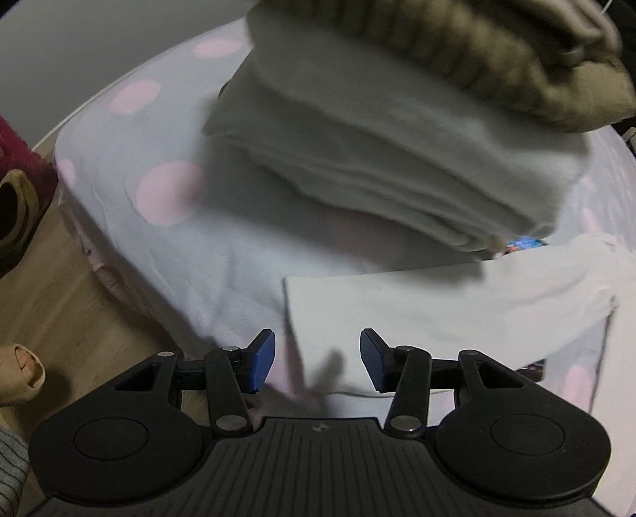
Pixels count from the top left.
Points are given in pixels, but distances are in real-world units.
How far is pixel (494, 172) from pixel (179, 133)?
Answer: 27.9 centimeters
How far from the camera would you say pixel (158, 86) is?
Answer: 28.1 centimeters
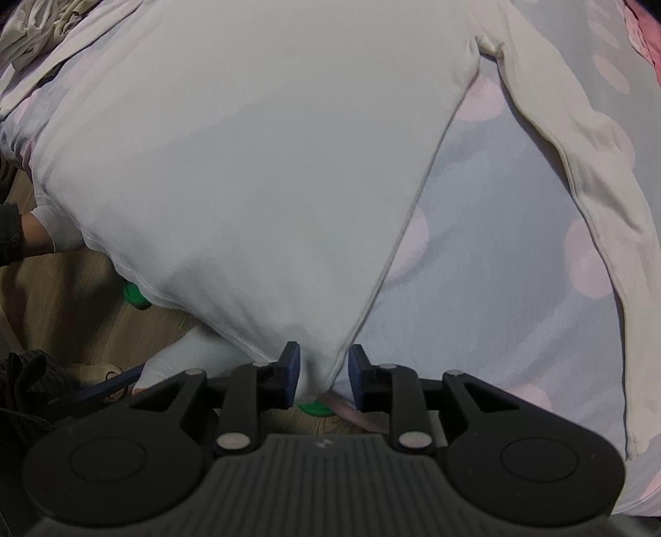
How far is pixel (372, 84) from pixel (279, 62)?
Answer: 8.2 centimeters
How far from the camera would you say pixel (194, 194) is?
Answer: 20.6 centimeters
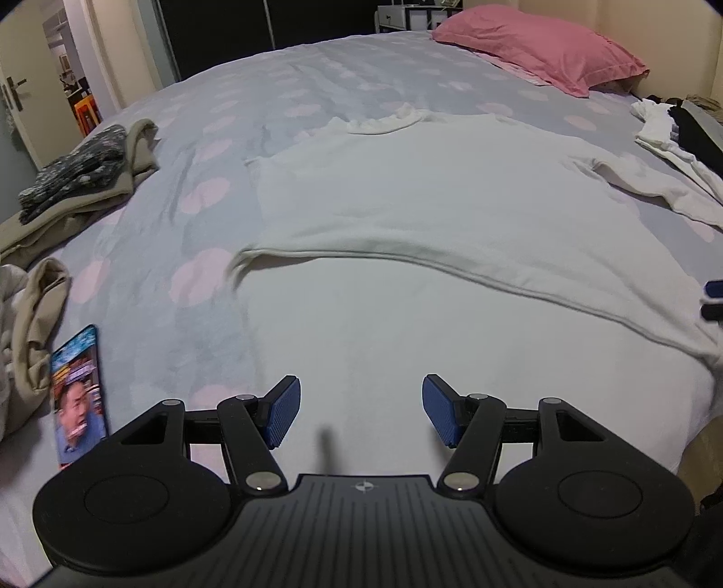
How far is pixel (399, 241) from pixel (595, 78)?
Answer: 88.8 centimeters
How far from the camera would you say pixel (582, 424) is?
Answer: 7.5 centimeters
